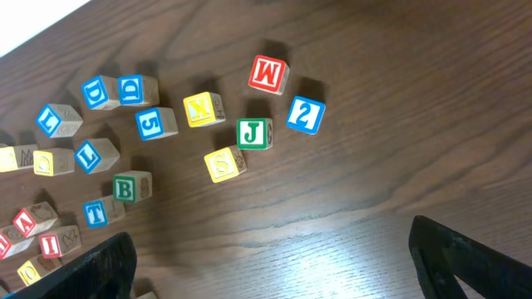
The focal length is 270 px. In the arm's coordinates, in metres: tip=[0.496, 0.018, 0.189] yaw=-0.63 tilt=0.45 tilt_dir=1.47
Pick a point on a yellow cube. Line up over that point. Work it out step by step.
Yellow cube: pixel (226, 163)
Going straight down, the gripper lands at: (307, 173)
Error right in the image ≈ -0.079 m
Error up in the image ≈ 0.012 m
Image right, in the arm's axes = (cos(yaw), sin(yaw)) = (cos(-0.63), sin(-0.63)) = (0.808, -0.589)
Image up, in the arm's axes = (-sin(yaw), cos(yaw)) = (0.589, 0.808)
Move = error right · image right + error up · image up = -0.079 · (0.808, -0.589) + 0.012 · (0.589, 0.808) = (-0.057, 0.056) m
Target = tip + move = (0.496, 0.018) + (-0.057, 0.056) = (0.439, 0.074) m
Length of the move = √((-0.057)² + 0.056²) = 0.080 m
Already lined up (within 0.02 m)? 0.080 ≥ 0.02, so no
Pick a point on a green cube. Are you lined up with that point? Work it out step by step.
Green cube: pixel (253, 128)
Going straight down, the gripper lands at: (307, 173)
Error right in the image ≈ -0.050 m
Error up in the image ≈ 0.046 m
Image right, in the arm's axes = (cos(yaw), sin(yaw)) = (cos(-0.63), sin(-0.63)) = (0.808, -0.589)
Image up, in the arm's axes = (-sin(yaw), cos(yaw)) = (0.589, 0.808)
Move = error right · image right + error up · image up = -0.050 · (0.808, -0.589) + 0.046 · (0.589, 0.808) = (-0.013, 0.067) m
Target = tip + move = (0.496, 0.018) + (-0.013, 0.067) = (0.483, 0.085) m
Length of the move = √((-0.013)² + 0.067²) = 0.068 m
Lined up (within 0.02 m)? 0.068 ≥ 0.02, so no
